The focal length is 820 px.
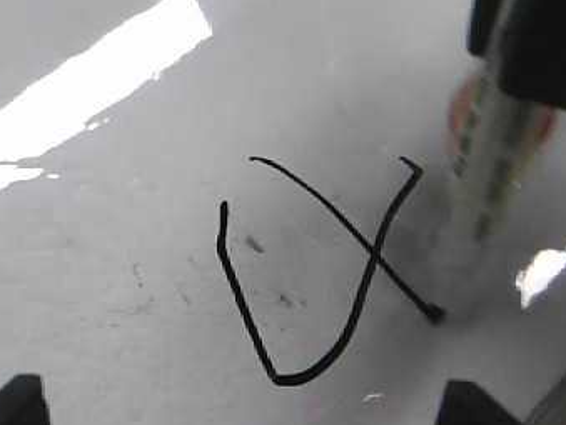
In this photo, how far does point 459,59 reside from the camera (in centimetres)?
30.0

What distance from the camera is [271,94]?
27.6 centimetres

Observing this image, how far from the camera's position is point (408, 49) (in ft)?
0.975

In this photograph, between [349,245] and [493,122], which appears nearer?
[493,122]

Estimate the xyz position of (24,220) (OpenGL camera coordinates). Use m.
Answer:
(-0.076, -0.002, -0.239)

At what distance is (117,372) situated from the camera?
0.229 meters

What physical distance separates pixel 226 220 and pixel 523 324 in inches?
3.91

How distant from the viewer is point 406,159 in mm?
279

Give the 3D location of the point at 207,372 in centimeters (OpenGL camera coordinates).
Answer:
(-2.2, -4.6, -23.5)

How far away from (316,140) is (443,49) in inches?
2.54

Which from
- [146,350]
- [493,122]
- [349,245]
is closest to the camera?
[493,122]

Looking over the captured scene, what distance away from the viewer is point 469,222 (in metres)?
0.252

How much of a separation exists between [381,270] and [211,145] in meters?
0.067

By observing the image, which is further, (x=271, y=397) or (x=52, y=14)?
(x=52, y=14)

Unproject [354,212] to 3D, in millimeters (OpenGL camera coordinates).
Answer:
(23, 0, -267)

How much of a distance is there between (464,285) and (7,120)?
6.00 inches

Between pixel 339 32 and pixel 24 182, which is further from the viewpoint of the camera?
pixel 339 32

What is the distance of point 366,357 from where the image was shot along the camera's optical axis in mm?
249

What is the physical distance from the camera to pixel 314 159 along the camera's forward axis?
270mm

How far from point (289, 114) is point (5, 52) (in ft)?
0.307

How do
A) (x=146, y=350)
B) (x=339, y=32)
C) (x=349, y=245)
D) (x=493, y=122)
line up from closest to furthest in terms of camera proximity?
(x=493, y=122) < (x=146, y=350) < (x=349, y=245) < (x=339, y=32)

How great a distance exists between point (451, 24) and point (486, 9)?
10.6 cm

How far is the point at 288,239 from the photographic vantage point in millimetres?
257
